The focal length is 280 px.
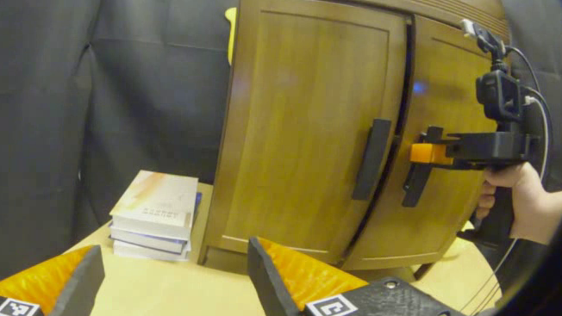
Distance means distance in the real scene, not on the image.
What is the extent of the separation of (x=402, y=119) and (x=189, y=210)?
0.509 meters

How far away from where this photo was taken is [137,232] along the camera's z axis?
529 mm

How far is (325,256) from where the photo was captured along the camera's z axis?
1.887ft

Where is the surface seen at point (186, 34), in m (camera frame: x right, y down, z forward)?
(-0.326, -0.521, 0.883)

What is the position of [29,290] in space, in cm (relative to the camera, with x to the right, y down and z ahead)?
(-9.2, 7.3, 6.7)

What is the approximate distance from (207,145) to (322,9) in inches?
29.68

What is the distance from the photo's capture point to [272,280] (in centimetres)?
11.2

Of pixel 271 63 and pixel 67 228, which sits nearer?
pixel 271 63

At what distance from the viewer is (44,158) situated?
63.1 centimetres

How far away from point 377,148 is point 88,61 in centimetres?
96.4

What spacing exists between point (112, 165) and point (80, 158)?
0.497ft

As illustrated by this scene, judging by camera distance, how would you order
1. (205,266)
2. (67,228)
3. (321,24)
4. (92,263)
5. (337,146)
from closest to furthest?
1. (92,263)
2. (321,24)
3. (337,146)
4. (205,266)
5. (67,228)

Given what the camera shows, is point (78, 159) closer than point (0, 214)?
No

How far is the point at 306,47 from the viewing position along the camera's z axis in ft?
1.390

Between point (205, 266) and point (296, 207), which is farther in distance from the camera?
point (205, 266)

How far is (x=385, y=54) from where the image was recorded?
0.432 metres

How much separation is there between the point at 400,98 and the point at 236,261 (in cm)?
51.3

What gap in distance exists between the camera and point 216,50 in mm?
927

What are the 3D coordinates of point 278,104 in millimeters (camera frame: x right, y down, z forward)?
(-2, -100, 457)

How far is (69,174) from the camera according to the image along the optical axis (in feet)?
2.472

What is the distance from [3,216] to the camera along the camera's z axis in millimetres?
499

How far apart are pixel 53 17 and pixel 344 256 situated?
1.104 m

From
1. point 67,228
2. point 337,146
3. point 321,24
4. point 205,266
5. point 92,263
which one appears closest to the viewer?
point 92,263
